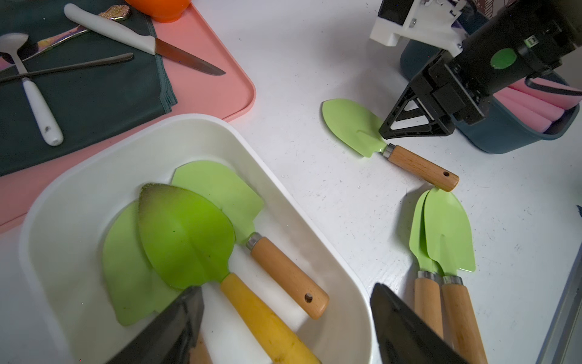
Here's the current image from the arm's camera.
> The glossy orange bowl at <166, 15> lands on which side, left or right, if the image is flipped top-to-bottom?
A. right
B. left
B
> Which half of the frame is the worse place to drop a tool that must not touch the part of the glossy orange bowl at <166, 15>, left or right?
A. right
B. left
B
